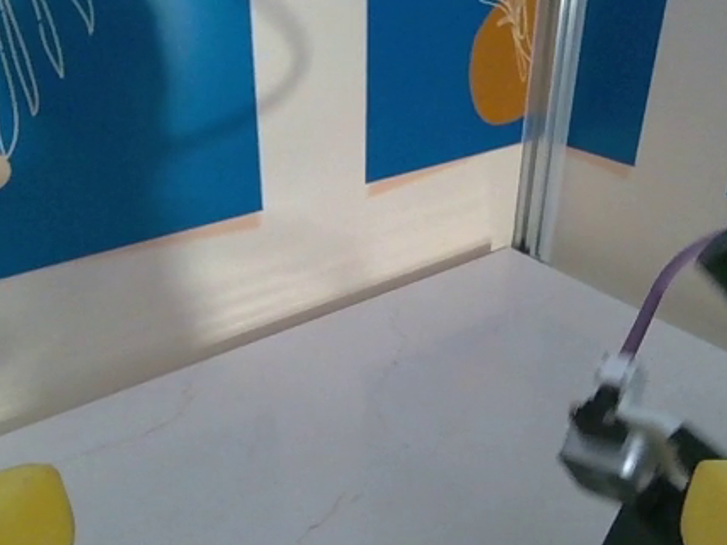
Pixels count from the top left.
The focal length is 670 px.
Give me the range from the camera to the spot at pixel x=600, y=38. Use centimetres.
76.3 cm.
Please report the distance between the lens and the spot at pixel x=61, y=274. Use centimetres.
55.3 cm.
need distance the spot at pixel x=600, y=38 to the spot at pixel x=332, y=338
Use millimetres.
465 mm.
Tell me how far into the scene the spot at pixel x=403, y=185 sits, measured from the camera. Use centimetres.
75.1 cm.
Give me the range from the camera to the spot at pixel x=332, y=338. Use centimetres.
68.1 cm.
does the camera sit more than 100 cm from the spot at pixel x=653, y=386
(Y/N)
N.
